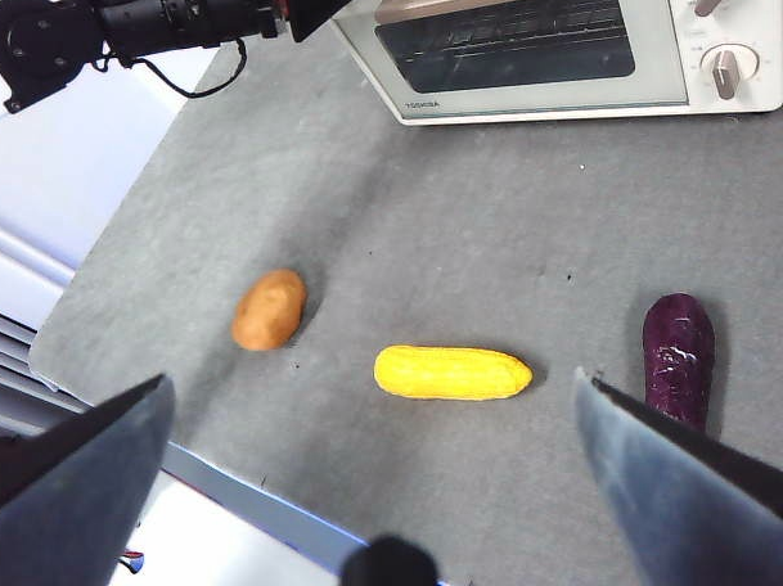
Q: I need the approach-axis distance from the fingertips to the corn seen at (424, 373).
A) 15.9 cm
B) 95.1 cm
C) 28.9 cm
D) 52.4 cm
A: C
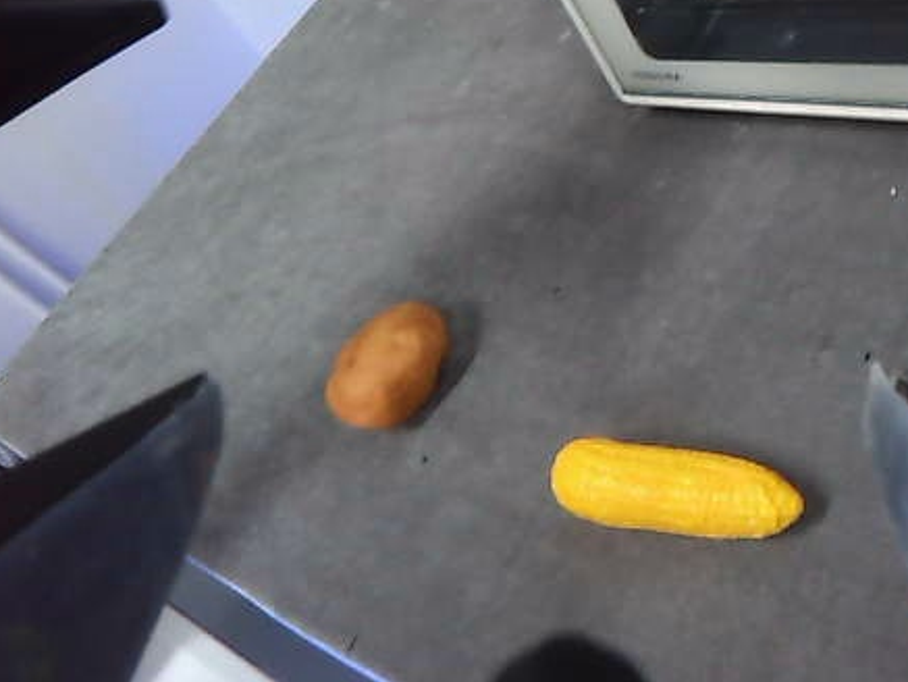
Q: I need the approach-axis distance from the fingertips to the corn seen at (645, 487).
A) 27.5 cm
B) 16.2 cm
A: A
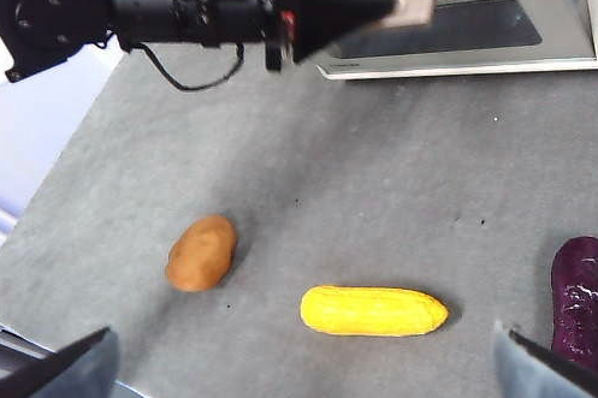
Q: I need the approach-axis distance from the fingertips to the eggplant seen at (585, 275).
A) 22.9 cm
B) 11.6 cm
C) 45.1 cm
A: A
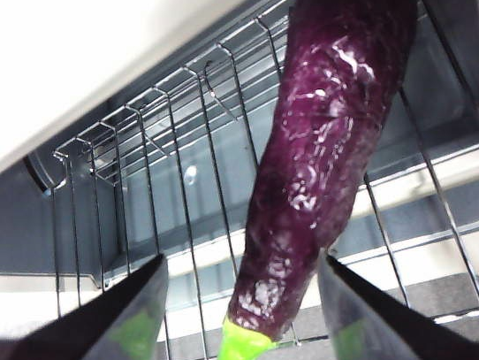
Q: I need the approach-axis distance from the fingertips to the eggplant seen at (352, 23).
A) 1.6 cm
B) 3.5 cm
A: A
